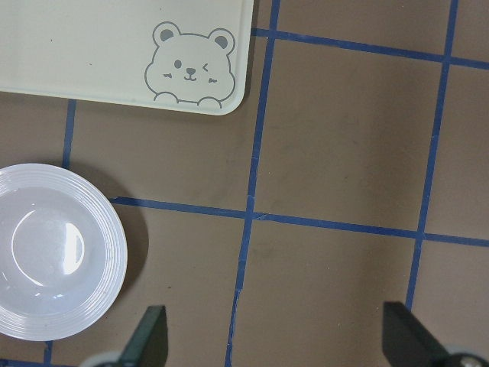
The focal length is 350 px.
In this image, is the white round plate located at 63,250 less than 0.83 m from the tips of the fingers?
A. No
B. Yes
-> B.
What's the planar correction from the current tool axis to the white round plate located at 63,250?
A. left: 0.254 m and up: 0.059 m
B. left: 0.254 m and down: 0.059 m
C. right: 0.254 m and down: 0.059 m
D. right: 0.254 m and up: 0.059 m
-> B.
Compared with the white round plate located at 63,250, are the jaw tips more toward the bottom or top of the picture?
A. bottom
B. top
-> A.
